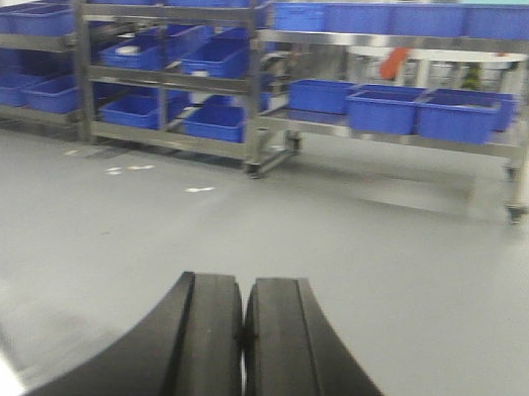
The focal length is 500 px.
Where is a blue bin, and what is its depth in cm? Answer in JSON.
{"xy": [318, 96], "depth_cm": 303.1}
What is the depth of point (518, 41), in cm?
226.4
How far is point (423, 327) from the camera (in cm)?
166.4
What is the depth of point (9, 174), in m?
3.054
